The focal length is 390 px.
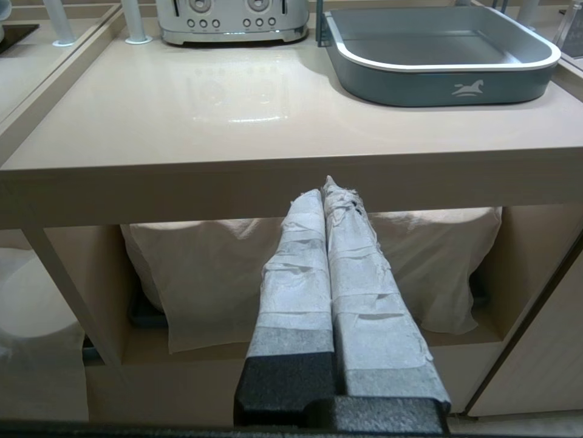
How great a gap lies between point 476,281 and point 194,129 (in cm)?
68.5

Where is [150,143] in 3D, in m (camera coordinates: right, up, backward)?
(-0.180, 0.096, -0.494)

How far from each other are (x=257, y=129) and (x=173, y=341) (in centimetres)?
51.2

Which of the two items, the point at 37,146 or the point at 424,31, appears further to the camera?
the point at 424,31

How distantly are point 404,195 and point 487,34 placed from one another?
47.3 cm

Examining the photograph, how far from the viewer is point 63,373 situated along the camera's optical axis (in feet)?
2.533

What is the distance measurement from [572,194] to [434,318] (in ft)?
1.197

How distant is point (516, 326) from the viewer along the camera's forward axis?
2.527ft

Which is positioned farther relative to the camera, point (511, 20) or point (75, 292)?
point (511, 20)

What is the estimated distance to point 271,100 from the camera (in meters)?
0.585

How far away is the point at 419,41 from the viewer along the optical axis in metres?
0.765

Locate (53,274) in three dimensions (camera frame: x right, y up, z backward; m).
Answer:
(-0.369, -0.086, -0.597)

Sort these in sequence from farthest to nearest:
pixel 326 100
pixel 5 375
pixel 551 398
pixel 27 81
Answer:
1. pixel 551 398
2. pixel 5 375
3. pixel 27 81
4. pixel 326 100

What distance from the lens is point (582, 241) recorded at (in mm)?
617

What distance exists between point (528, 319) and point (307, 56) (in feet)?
2.158

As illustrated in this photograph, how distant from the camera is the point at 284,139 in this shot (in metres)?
0.495

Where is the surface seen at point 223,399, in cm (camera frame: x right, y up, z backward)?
(-15.7, -41.7, -89.4)

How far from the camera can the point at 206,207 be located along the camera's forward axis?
0.512 m

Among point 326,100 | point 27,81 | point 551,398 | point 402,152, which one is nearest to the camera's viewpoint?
point 402,152

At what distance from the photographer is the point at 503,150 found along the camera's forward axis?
0.475 meters

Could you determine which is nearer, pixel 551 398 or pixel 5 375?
pixel 5 375

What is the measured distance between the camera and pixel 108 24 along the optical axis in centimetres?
80.6

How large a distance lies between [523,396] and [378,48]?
0.908 meters
